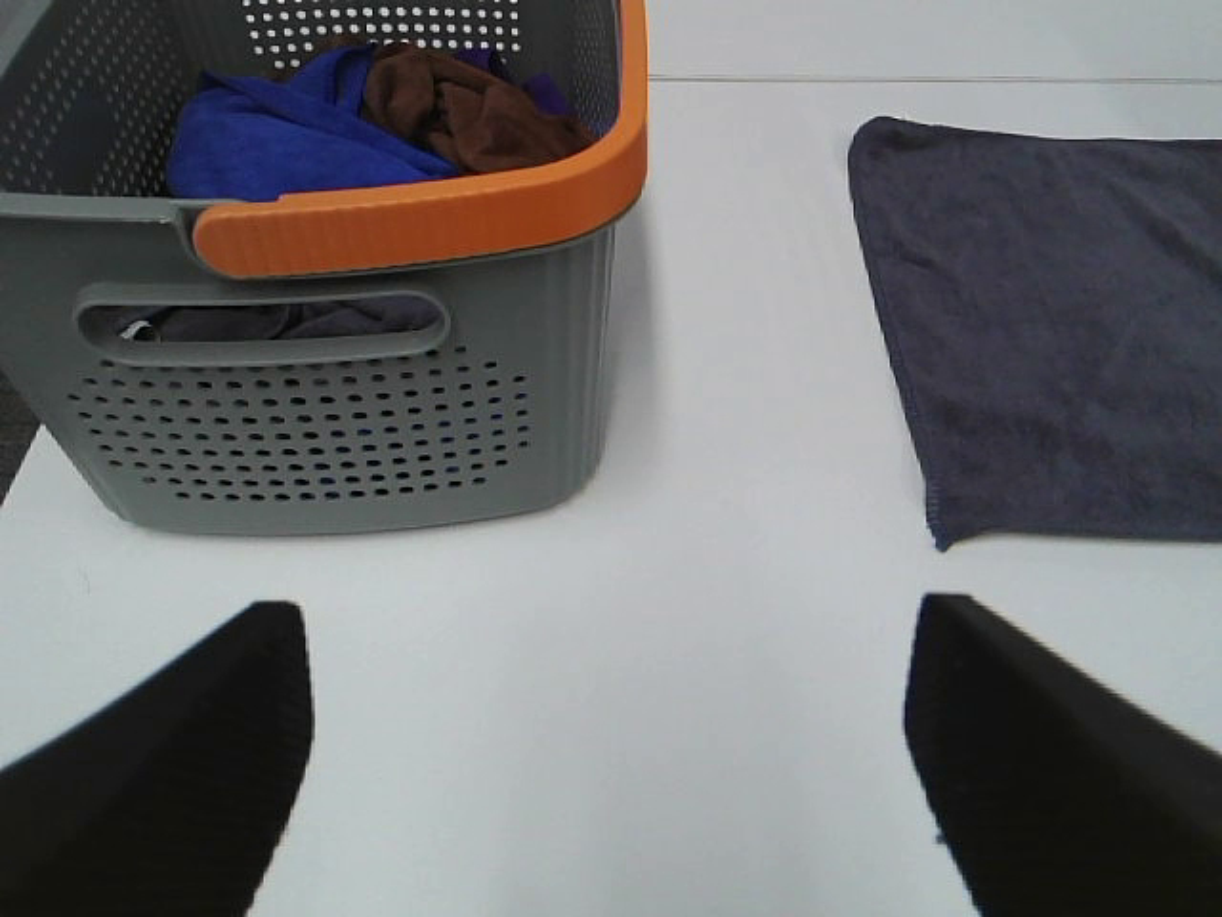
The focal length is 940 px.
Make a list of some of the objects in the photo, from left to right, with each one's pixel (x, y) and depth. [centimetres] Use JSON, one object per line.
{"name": "blue cloth", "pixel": [252, 138], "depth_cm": 51.5}
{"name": "dark gray cloth", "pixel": [388, 314], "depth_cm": 41.2}
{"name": "brown cloth", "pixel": [478, 121], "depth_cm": 51.7}
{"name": "gray plastic basket", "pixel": [489, 409], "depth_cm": 37.1}
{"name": "blue cloth", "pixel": [543, 90], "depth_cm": 61.0}
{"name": "dark gray cloth", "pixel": [1049, 312], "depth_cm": 53.6}

